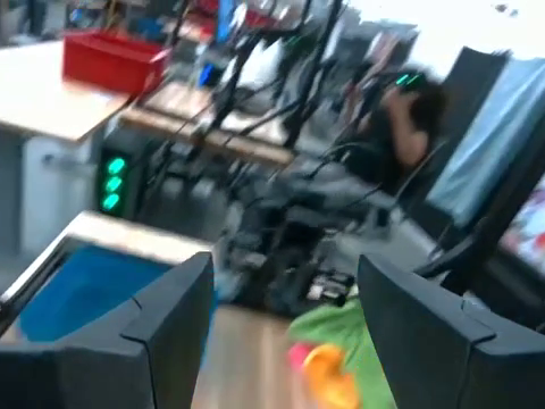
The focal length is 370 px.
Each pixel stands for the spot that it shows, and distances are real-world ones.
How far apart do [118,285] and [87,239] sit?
0.511ft

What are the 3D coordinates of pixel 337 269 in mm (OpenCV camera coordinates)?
(92, 93, 527)

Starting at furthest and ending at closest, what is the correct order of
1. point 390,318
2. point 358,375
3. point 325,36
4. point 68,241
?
1. point 325,36
2. point 68,241
3. point 358,375
4. point 390,318

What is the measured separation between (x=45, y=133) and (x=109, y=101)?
1.757 ft

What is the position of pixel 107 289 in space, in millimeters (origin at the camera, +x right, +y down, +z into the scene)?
(-294, 150, 638)

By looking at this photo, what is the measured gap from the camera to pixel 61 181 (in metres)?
2.60

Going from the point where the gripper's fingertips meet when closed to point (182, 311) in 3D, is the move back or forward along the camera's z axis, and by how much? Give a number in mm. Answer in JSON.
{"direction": "back", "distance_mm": 36}

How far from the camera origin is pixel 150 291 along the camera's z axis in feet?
0.25

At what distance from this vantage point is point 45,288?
523 millimetres

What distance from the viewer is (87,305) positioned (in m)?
0.60

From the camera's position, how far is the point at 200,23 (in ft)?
10.66

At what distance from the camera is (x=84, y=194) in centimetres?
252.6

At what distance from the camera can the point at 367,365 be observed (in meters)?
0.59

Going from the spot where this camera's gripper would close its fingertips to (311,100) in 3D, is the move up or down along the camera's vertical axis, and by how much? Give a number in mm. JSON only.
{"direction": "up", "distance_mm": 527}

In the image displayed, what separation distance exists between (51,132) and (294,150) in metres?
1.05

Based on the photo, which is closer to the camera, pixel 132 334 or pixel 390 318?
pixel 132 334

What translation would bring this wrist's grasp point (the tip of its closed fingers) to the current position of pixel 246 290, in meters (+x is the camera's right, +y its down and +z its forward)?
(-0.056, 0.148, 0.606)

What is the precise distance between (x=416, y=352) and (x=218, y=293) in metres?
0.66

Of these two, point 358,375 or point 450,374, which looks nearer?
point 450,374

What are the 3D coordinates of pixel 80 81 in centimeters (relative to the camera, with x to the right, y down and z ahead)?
(-95.5, -61.1, 177.5)

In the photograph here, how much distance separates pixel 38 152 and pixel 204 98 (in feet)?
5.20

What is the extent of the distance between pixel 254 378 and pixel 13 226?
1.58 meters

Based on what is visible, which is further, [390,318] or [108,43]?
[108,43]

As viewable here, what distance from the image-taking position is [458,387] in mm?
65

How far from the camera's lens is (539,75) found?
2.85 meters

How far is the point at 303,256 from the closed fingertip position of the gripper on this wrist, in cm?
41.7

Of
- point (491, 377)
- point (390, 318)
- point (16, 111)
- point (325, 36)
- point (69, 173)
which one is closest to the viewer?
point (491, 377)
